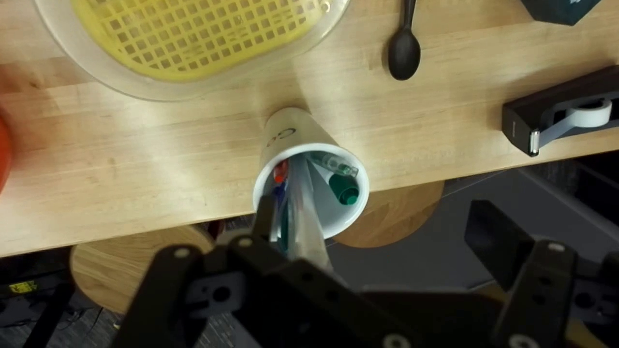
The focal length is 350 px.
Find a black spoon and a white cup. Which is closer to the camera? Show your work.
Black spoon: at (405, 49), depth ≈ 35.4 cm
White cup: at (295, 136), depth ≈ 27.9 cm
Compare the depths: 27.9 < 35.4
Closer: white cup
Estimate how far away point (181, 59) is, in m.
0.323
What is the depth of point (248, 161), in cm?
39.9
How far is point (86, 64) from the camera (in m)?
0.270
